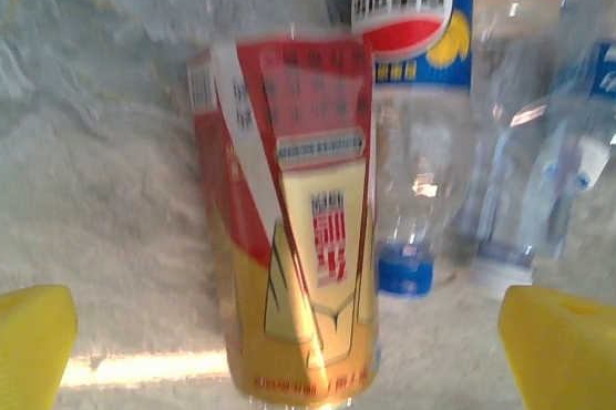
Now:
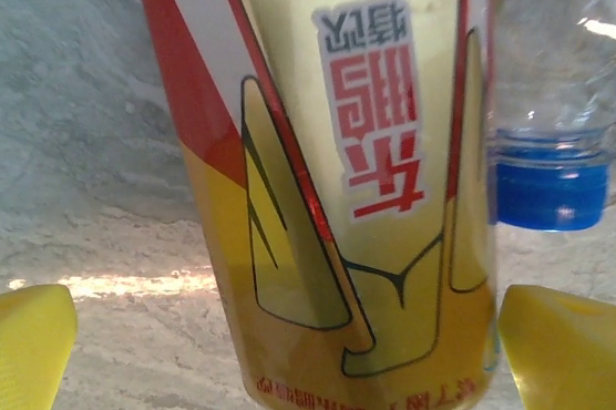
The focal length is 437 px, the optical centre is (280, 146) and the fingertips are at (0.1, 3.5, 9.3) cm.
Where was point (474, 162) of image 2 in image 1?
[368, 262]
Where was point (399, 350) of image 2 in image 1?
[333, 354]
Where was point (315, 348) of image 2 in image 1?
[293, 357]
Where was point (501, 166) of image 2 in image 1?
[380, 261]
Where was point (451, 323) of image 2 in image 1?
[357, 340]
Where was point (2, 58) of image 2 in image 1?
[97, 183]
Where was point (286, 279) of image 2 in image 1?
[282, 320]
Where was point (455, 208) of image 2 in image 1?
[360, 282]
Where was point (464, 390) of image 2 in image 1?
[362, 377]
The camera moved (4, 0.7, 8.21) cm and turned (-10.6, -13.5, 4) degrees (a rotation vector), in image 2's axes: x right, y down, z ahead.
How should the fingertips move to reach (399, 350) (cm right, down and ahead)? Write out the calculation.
Same point in image 1: (333, 354)
Lens distortion: small
Without the rotation = (333, 354) rotated by (10.6, 13.5, -4) degrees = (447, 263)
Parallax in y = 263 − 350 = -87 px
Pixels from centre = 263 − 146 = 117 px
Depth = (focal length × move down − pixels from centre × move ahead) ÷ parallax = (437 × 0.7 − 117 × 8.21) ÷ (-87) = (305.9 − 960.57) ÷ (-87) = -654.67 ÷ (-87) = 7.5 cm
Right of the camera = (x − centre x) × depth ÷ focal length = (399 − 280) × 7.5 ÷ 437 = 2.0 cm
Down from the camera = (y − centre y) × depth ÷ focal length = (350 − 146) × 7.5 ÷ 437 = 3.5 cm
From the fingertips = (right, down, depth) − fingertips = (2.0, 3.5, 7.5) − (0.1, 3.5, 9.3) = (1.9, 0.0, -1.8) cm
Between the fingers? yes
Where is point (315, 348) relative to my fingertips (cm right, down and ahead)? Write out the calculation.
Same point in image 1: (293, 357)
Lens distortion: small
Without the rotation = (293, 357) rotated by (10.6, 13.5, -4) degrees = (406, 265)
Parallax in x = 406 − 315 = 91 px
Pixels from centre = 406 − 280 = 126 px
Depth = (focal length × move right − pixels from centre × move ahead) ÷ parallax = (437 × 4 − 126 × 8.21) ÷ 91 = (1748 − 1034.46) ÷ 91 = 713.54 ÷ 91 = 7.8 cm
Right of the camera = (x − centre x) × depth ÷ focal length = (315 − 280) × 7.8 ÷ 437 = 0.6 cm
Down from the camera = (y − centre y) × depth ÷ focal length = (348 − 146) × 7.8 ÷ 437 = 3.6 cm
From the fingertips = (right, down, depth) − fingertips = (0.6, 3.6, 7.8) − (0.1, 3.5, 9.3) = (0.5, 0.1, -1.5) cm
Between the fingers? yes
